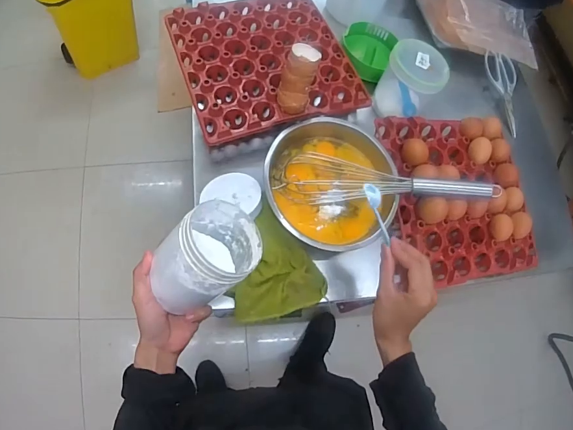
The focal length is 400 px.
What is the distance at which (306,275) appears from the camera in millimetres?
572

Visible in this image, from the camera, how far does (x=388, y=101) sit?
2.273 ft

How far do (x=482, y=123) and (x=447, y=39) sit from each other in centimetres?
23.0

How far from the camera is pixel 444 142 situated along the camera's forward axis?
67.2 centimetres

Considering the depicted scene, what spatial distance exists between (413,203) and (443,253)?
0.093 meters

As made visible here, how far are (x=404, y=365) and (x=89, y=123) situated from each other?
5.071ft

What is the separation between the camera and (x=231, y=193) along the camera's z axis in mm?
576

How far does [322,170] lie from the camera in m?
0.621

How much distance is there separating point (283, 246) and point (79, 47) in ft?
4.490

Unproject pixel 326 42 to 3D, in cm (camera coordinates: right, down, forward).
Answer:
(7.9, -31.5, 69.0)

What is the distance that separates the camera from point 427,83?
0.599 m

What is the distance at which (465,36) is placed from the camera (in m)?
0.765

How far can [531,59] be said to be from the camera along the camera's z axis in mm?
807

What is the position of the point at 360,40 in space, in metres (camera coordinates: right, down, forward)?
(0.156, -0.347, 0.743)

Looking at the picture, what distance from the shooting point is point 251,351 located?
1.366m

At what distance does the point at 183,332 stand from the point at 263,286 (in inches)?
5.57

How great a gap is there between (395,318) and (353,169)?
26.2 centimetres

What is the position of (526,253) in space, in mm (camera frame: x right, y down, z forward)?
(449, 69, 647)

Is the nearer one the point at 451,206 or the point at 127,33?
the point at 451,206
